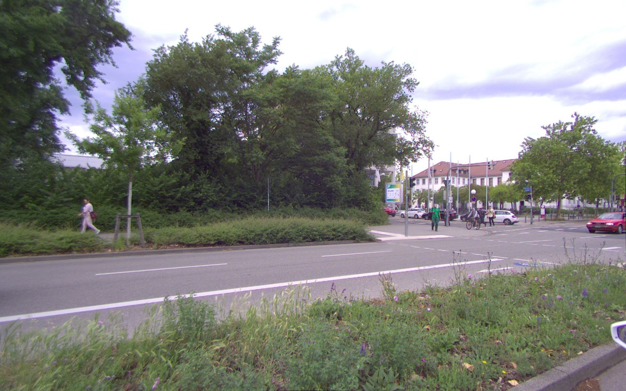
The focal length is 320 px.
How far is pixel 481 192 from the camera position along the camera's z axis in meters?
61.8

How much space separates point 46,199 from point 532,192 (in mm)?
50042

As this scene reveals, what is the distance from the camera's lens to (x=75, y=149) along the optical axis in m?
10.1

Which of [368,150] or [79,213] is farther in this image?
[368,150]

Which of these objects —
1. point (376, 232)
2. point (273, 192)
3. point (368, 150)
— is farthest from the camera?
point (368, 150)

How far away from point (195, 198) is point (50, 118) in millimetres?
24650

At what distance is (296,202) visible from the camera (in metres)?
21.6

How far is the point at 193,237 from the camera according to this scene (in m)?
11.6

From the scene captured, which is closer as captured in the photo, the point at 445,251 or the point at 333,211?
the point at 445,251

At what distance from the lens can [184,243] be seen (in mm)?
11454

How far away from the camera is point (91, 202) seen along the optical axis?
14376 millimetres

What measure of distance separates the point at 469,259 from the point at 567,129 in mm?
40599

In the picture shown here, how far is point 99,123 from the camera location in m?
10.6

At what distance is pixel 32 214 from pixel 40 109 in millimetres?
25780

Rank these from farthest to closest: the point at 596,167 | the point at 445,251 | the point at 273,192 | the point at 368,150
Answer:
the point at 596,167 → the point at 368,150 → the point at 273,192 → the point at 445,251

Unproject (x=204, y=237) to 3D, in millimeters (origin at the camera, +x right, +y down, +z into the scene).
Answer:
(-4037, 1377, 11747)

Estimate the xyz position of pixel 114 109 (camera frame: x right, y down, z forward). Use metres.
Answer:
(-6.57, -2.76, 10.50)

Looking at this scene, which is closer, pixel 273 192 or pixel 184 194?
pixel 184 194

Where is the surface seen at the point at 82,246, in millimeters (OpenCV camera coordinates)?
(-7195, 1452, 9907)

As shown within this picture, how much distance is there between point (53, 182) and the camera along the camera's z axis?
49.6 feet

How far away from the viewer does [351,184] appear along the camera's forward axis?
1009 inches

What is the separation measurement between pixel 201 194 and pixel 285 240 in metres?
7.83

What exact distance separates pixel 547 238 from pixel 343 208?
11.8 metres
